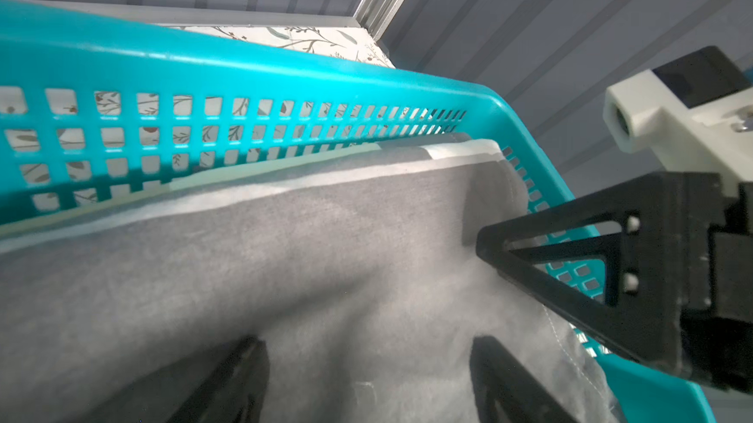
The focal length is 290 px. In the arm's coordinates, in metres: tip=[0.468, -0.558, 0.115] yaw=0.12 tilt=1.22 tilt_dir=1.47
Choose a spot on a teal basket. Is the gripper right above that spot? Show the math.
Teal basket: at (97, 106)
Spot straight below the gripper: (341, 359)
Offset right in the image ≈ -0.100 m
Offset up in the image ≈ 0.058 m
Image right, in the arm's axes = (cos(yaw), sin(yaw)) = (cos(0.12), sin(0.12)) = (0.993, 0.120)
Image up, in the arm's axes = (-sin(yaw), cos(yaw)) = (-0.120, 0.993)
Move = offset right × image right + offset up × image up = -0.100 × (0.993, 0.120) + 0.058 × (-0.120, 0.993) = (-0.106, 0.046) m
New position = tip + move = (0.468, -0.558) + (-0.106, 0.046) = (0.362, -0.512) m
Distance to move = √((-0.106)² + 0.046²) = 0.116 m
Lined up (within 0.02 m)? 0.116 ≥ 0.02, so no
